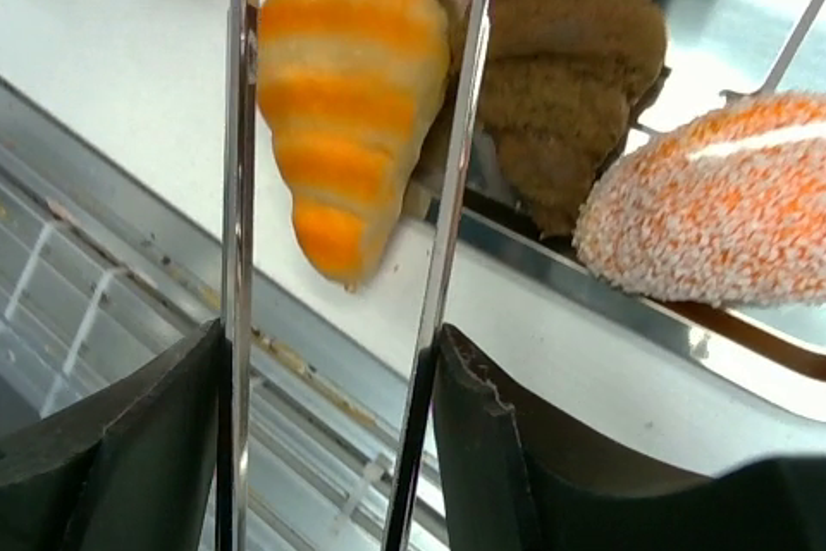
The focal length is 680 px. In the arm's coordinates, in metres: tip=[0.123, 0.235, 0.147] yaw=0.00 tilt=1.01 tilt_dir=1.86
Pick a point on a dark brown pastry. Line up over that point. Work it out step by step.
Dark brown pastry: at (567, 47)
Where the gripper would land: (481, 324)
Offset right in the picture ≈ 0.042 m
Offset up in the picture ≈ 0.088 m
Picture right, in the arm's axes = (cos(yaw), sin(yaw)) = (cos(0.00), sin(0.00)) = (1.000, 0.000)
Picture up, in the arm's axes = (-sin(yaw), cos(yaw)) = (0.000, 1.000)
Move = offset right × picture right + offset up × picture up = 0.042 × (1.000, 0.000) + 0.088 × (0.000, 1.000) = (0.042, 0.088) m
New position = tip + move = (0.123, 0.235) + (0.042, 0.088) = (0.165, 0.323) m
Length of the move = √(0.042² + 0.088²) = 0.098 m
Already lined up (within 0.02 m)? 0.098 ≥ 0.02, so no
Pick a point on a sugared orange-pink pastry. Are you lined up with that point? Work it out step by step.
Sugared orange-pink pastry: at (756, 195)
Where the gripper would land: (481, 324)
Offset right in the picture ≈ 0.092 m
Offset up in the picture ≈ 0.039 m
Picture right, in the arm's axes = (cos(yaw), sin(yaw)) = (cos(0.00), sin(0.00)) = (1.000, 0.000)
Picture up, in the arm's axes = (-sin(yaw), cos(yaw)) = (0.000, 1.000)
Move = offset right × picture right + offset up × picture up = 0.092 × (1.000, 0.000) + 0.039 × (0.000, 1.000) = (0.092, 0.039) m
New position = tip + move = (0.123, 0.235) + (0.092, 0.039) = (0.215, 0.274) m
Length of the move = √(0.092² + 0.039²) = 0.100 m
Lined up (within 0.02 m)? 0.100 ≥ 0.02, so no
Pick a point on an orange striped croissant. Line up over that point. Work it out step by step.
Orange striped croissant: at (348, 66)
Where the gripper would land: (481, 324)
Offset right in the picture ≈ -0.030 m
Offset up in the picture ≈ 0.090 m
Picture right, in the arm's axes = (cos(yaw), sin(yaw)) = (cos(0.00), sin(0.00)) = (1.000, 0.000)
Picture up, in the arm's axes = (-sin(yaw), cos(yaw)) = (0.000, 1.000)
Move = offset right × picture right + offset up × picture up = -0.030 × (1.000, 0.000) + 0.090 × (0.000, 1.000) = (-0.030, 0.090) m
New position = tip + move = (0.123, 0.235) + (-0.030, 0.090) = (0.093, 0.325) m
Length of the move = √((-0.030)² + 0.090²) = 0.095 m
Already lined up (within 0.02 m)? 0.095 ≥ 0.02, so no
